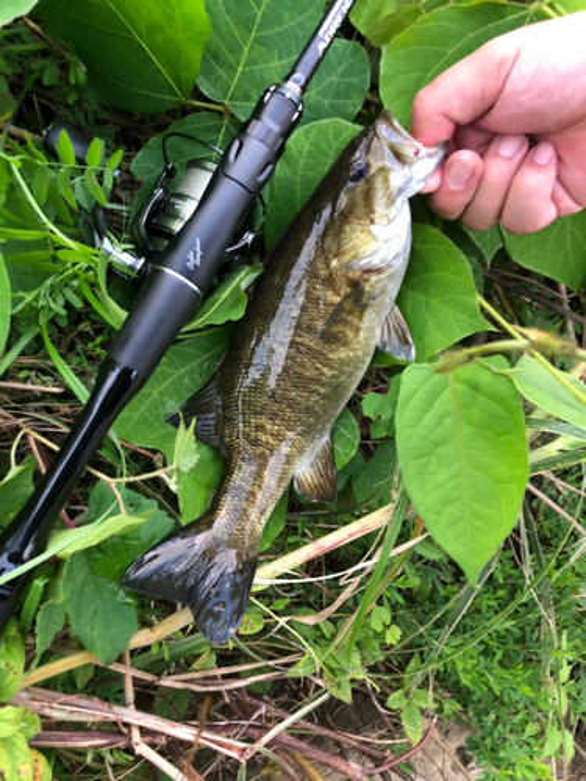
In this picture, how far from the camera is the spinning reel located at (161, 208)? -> 0.350 m
